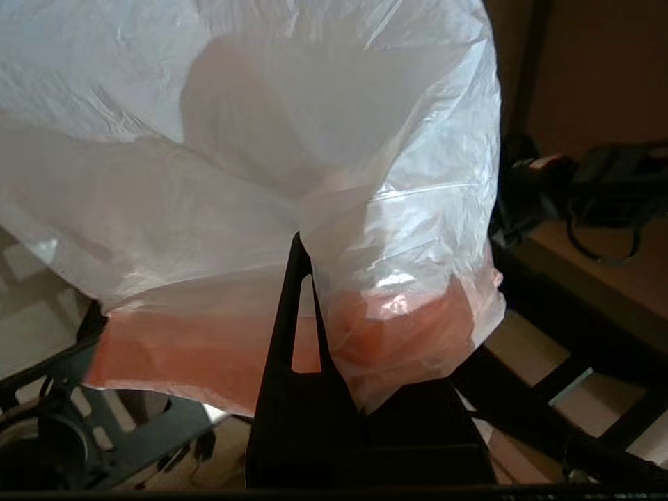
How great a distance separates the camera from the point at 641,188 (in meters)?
0.500

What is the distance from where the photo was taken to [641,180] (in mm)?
501

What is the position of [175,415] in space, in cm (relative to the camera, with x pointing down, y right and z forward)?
(17.3, -16.7, 45.6)

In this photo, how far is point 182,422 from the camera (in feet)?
1.492

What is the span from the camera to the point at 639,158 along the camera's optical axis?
519 millimetres

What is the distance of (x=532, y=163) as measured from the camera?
586 mm

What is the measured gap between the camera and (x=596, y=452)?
232 mm

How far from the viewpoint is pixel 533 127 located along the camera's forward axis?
4.085ft

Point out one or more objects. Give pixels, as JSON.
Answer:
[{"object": "new bag", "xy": [206, 138]}]

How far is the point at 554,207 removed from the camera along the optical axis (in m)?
0.554

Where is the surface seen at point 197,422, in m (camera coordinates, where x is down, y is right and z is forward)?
(0.182, -0.144, 0.459)
